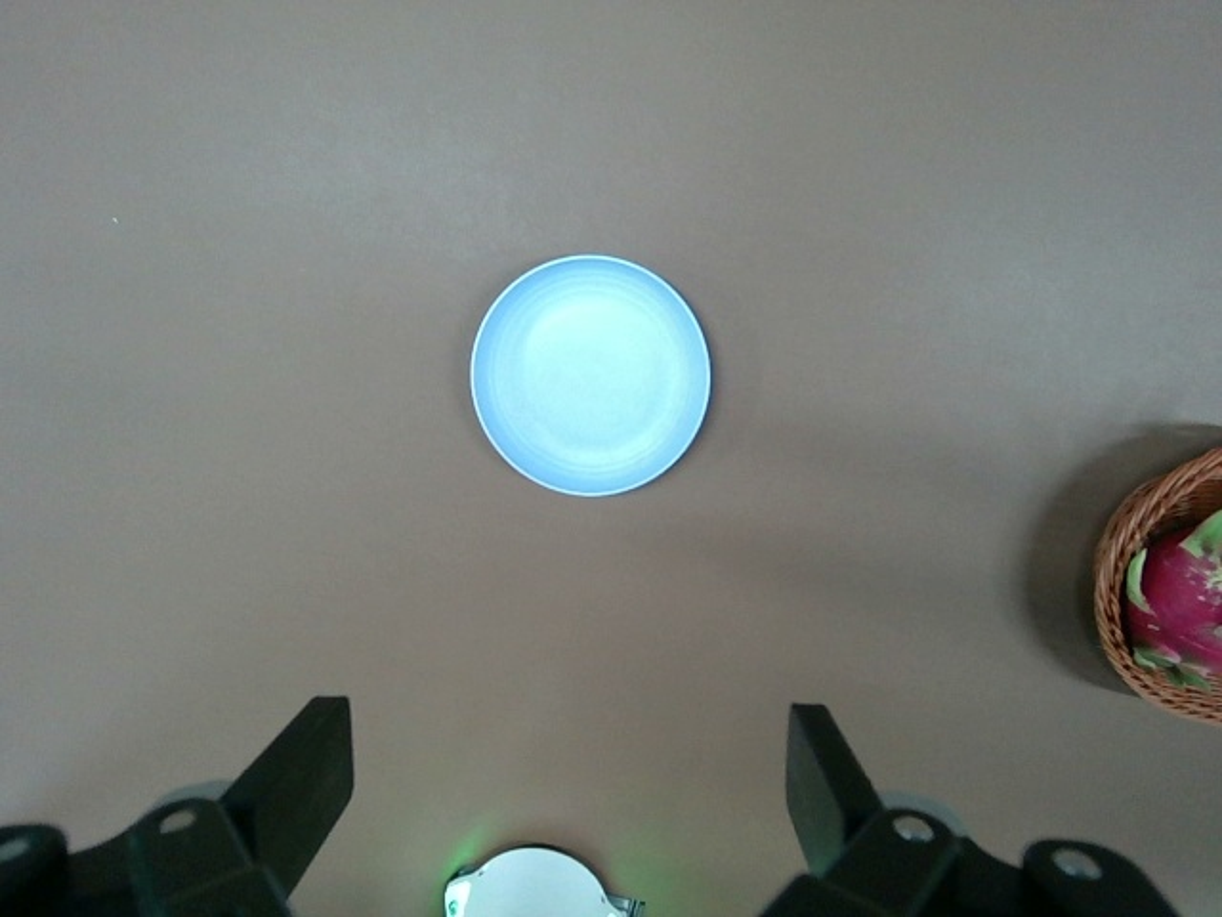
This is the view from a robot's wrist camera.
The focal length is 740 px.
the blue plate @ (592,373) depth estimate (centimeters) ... 63.5
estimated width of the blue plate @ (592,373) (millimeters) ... 201
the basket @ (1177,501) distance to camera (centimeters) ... 58.7
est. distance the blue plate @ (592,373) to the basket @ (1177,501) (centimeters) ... 48.4
